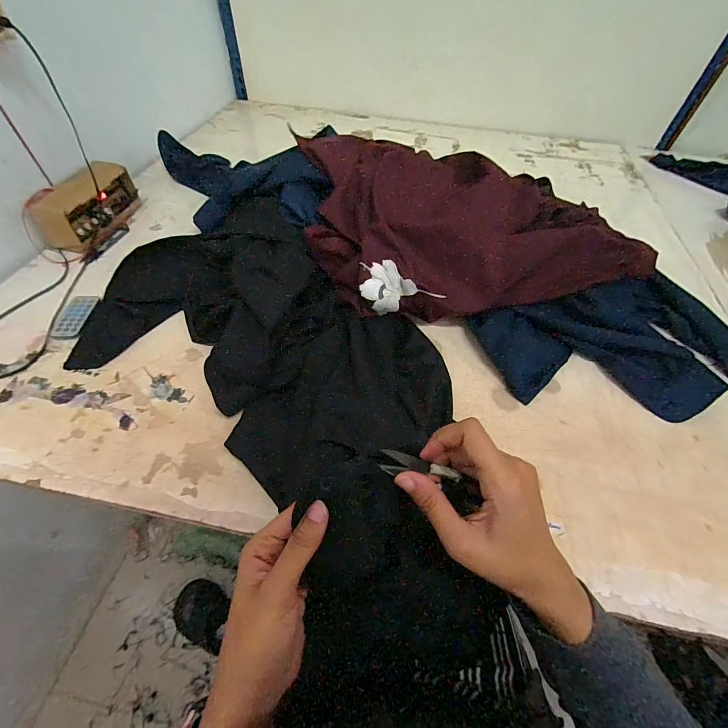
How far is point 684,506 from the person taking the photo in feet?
1.35

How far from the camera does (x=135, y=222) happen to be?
2.219ft

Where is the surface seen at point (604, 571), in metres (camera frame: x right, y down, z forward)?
(0.252, 0.218, 0.364)

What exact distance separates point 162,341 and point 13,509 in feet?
1.99

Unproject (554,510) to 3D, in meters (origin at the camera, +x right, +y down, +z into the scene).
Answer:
(0.223, 0.172, 0.409)

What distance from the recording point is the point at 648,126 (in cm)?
100.8

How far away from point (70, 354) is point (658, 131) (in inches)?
59.71

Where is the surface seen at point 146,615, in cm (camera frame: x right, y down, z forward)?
(-57.9, 66.8, 92.5)

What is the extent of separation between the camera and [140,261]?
1.938 ft

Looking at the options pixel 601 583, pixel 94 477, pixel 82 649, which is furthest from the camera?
pixel 82 649

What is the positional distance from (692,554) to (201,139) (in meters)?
1.25

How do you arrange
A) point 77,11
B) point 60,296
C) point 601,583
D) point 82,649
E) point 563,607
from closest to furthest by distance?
point 563,607, point 601,583, point 60,296, point 77,11, point 82,649

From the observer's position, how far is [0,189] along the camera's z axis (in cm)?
54.4

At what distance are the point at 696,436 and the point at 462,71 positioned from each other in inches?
45.92

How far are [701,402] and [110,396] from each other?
793 millimetres

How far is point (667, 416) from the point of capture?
0.48m

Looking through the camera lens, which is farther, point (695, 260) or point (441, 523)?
point (695, 260)

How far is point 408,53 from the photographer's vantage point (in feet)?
3.29

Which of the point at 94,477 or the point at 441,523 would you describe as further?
the point at 94,477

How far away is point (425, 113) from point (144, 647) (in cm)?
174.2

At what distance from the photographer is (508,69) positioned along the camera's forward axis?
3.440 feet

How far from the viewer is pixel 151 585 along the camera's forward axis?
101.0 centimetres

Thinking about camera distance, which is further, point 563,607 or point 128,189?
point 128,189
